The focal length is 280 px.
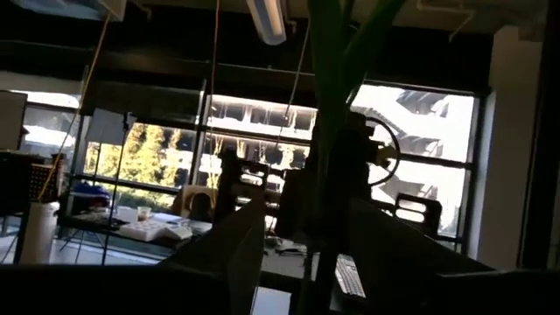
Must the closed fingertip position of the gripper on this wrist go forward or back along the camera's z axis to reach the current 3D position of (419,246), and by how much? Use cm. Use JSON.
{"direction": "back", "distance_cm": 4.3}

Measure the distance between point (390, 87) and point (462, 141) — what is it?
40.30 inches

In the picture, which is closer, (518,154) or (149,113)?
(518,154)

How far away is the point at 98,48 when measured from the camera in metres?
3.499

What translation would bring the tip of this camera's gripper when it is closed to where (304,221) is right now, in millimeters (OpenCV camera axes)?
(7, 30, 116)

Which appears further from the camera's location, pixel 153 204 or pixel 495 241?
pixel 153 204

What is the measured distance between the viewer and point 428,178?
3.304 metres

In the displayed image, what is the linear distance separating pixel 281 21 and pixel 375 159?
7.486 ft

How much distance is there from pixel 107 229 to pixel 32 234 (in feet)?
1.261

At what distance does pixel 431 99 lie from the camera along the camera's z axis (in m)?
3.296

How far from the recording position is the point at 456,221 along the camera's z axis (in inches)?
128.25

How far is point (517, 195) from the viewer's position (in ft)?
9.210

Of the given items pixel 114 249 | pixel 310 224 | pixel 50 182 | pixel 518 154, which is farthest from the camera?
pixel 114 249

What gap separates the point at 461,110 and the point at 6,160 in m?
4.237

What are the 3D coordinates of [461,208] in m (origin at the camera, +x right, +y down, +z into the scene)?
(2.068, 0.558, 3.248)

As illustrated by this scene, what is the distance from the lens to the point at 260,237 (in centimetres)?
9.0

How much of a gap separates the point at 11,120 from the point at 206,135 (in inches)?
84.52

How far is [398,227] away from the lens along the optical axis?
7.7 centimetres

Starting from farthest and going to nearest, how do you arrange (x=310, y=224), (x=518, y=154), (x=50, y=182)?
(x=518, y=154), (x=50, y=182), (x=310, y=224)

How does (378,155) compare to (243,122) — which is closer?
(378,155)

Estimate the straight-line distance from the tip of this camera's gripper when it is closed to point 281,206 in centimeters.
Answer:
13.3

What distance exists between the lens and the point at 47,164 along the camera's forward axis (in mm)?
1907

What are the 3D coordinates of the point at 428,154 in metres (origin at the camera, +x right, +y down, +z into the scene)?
(1.709, -0.070, 3.308)

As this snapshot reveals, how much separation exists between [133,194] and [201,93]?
1537 millimetres

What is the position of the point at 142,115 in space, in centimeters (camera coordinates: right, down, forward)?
(-177.8, -57.4, 356.9)

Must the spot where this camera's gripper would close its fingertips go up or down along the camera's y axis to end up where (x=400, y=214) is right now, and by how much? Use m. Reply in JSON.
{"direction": "down", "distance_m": 0.025}

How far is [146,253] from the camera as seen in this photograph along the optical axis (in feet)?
10.765
